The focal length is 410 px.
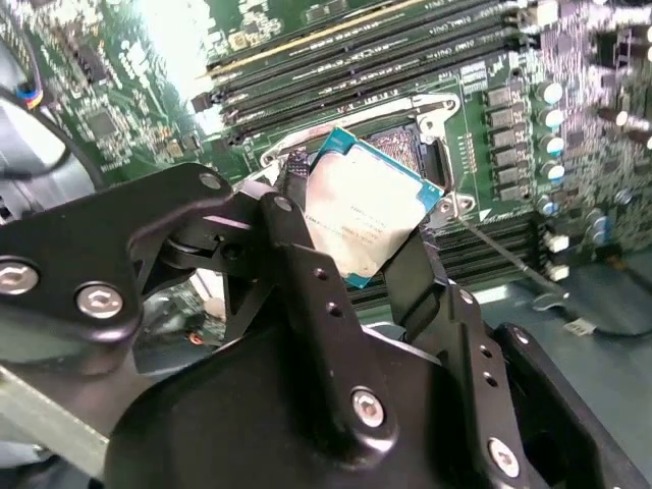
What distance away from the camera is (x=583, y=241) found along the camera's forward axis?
0.233 metres

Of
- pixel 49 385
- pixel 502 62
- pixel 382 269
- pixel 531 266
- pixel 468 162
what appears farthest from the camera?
pixel 531 266

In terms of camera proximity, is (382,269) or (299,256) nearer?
(299,256)

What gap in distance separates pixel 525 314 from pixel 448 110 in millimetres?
125

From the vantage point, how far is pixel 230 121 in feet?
0.633

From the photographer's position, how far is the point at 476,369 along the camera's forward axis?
0.085m

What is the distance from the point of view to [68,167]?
231 mm

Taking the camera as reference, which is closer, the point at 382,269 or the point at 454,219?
the point at 382,269

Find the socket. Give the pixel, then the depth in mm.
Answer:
(408, 142), 201 mm

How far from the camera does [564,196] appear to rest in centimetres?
21.7

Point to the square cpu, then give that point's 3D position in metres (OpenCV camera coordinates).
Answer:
[366, 203], at (0.015, -0.014, 0.140)

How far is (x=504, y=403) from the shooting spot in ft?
0.261

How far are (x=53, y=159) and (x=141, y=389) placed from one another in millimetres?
218

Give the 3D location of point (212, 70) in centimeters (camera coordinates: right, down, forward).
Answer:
(-5.2, -8.0, 18.7)

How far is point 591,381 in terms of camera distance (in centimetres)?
18.5

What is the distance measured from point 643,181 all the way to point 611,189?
0.016 m

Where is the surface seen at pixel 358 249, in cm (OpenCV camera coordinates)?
(1.3, 0.2, 15.0)

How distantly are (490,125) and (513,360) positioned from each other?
0.128 meters

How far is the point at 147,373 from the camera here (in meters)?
0.289
